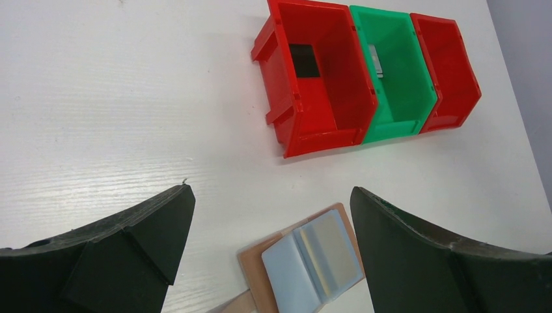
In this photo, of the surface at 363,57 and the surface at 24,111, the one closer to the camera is the surface at 24,111.
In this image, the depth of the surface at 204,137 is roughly 32.5 cm.
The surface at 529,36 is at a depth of 67.9 cm.
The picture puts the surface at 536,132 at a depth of 66.8 cm.
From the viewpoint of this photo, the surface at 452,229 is 47.6 cm away.
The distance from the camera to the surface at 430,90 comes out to 40.2 cm.
